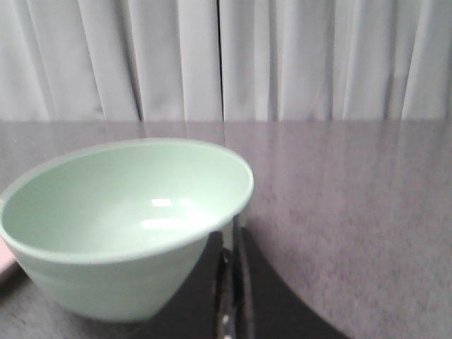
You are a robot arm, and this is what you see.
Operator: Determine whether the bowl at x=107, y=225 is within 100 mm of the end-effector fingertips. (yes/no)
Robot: no
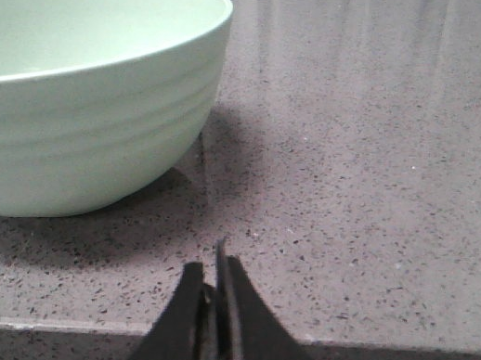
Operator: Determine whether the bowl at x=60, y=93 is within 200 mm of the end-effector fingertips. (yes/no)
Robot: yes
